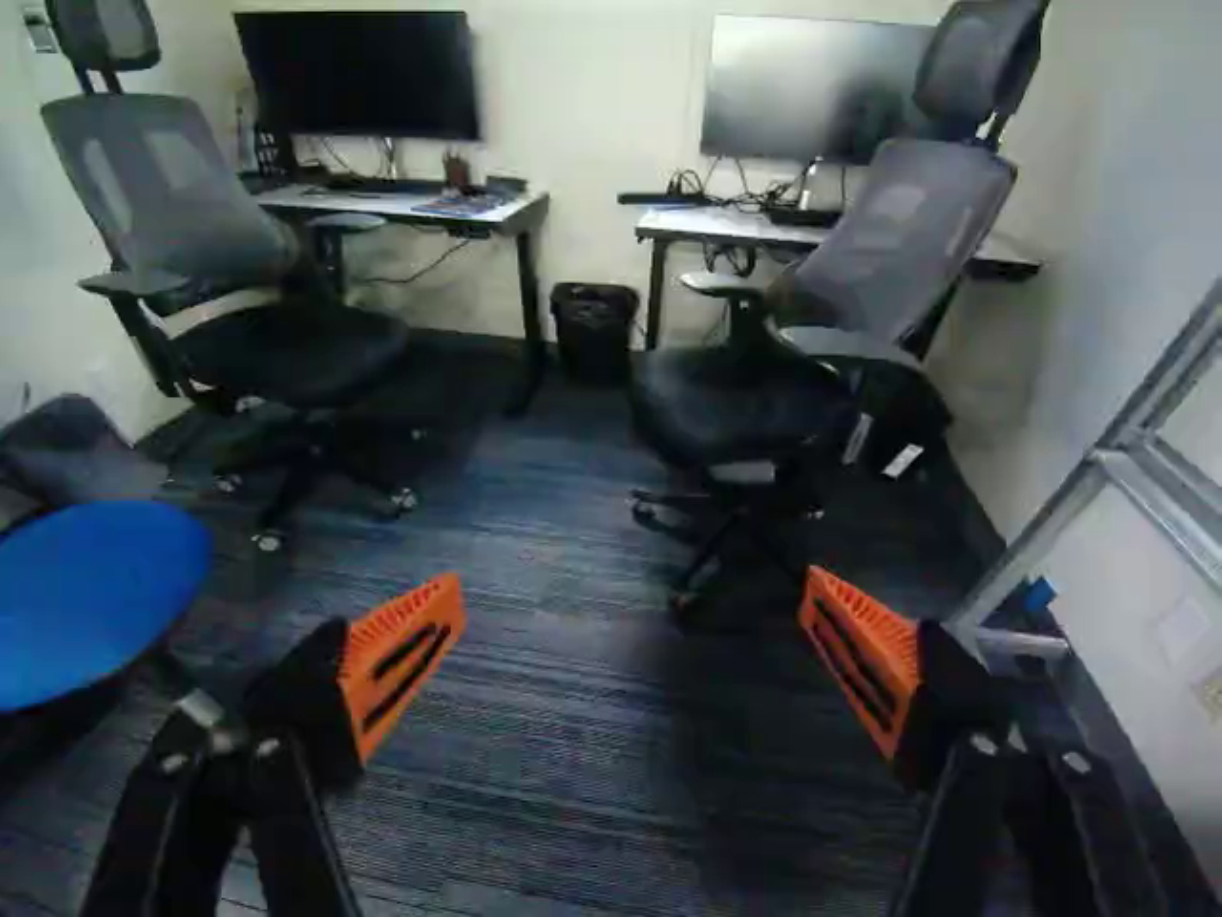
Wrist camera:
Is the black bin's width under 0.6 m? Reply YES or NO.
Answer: YES
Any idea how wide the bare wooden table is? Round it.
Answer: I don't see the bare wooden table anywhere in the frame.
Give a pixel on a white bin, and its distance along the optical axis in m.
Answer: I don't see a white bin.
